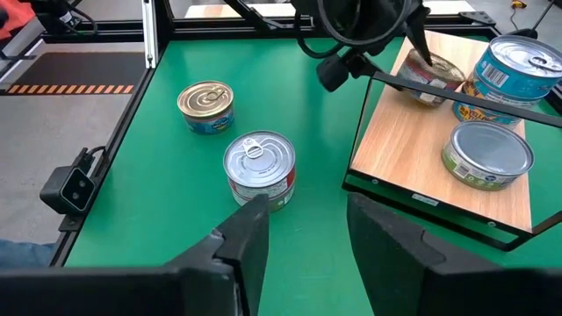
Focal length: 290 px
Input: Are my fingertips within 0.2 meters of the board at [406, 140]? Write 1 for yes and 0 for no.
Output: 0
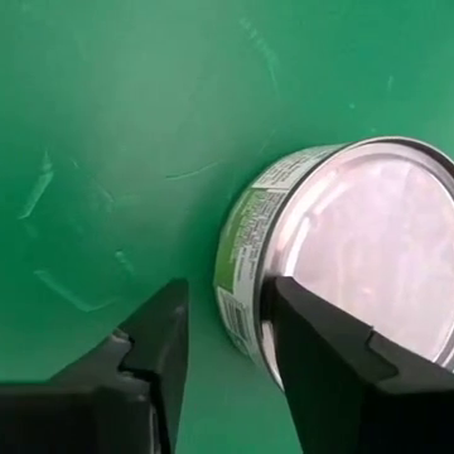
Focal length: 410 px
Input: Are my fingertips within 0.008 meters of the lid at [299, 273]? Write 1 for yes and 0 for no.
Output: 0
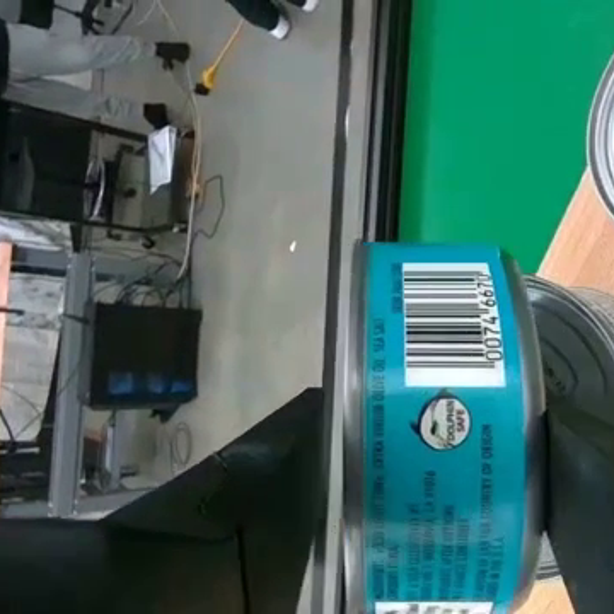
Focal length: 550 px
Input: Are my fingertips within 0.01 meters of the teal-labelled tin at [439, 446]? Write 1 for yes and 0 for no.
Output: 0
